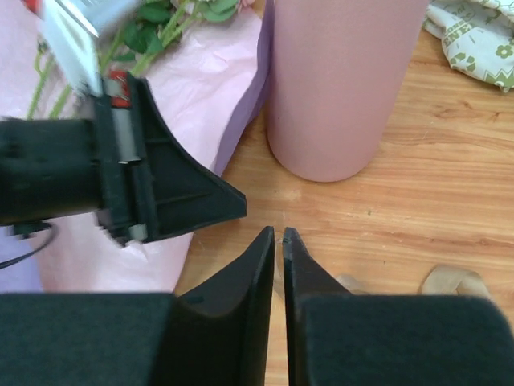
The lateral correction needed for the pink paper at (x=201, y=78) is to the left.
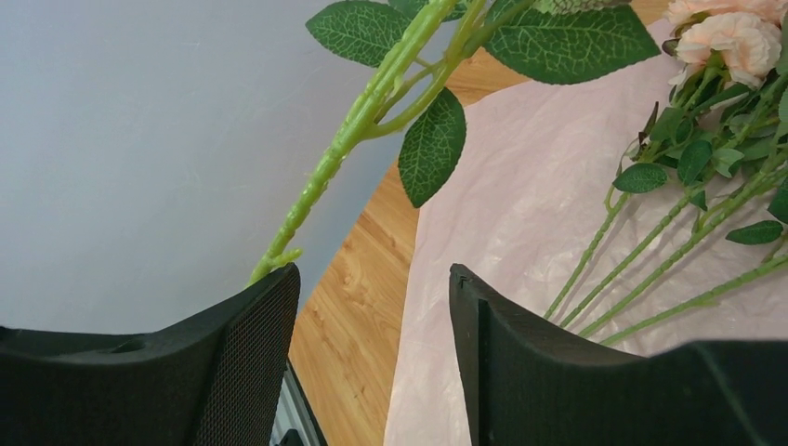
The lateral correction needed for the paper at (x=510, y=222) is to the right.
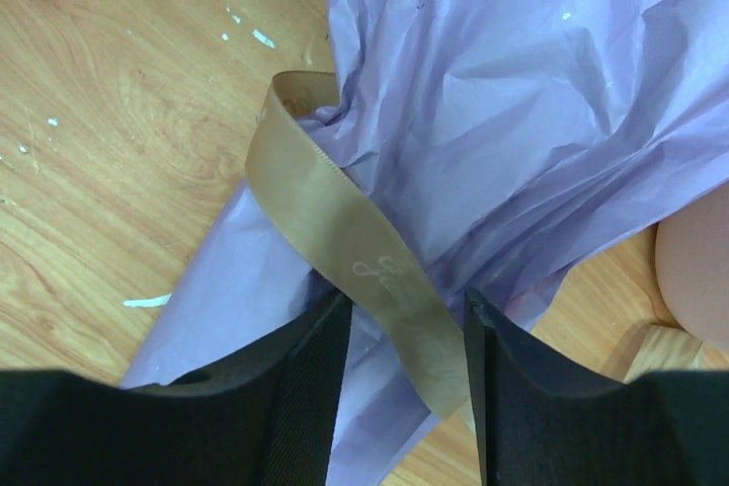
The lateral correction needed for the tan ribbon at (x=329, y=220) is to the left.
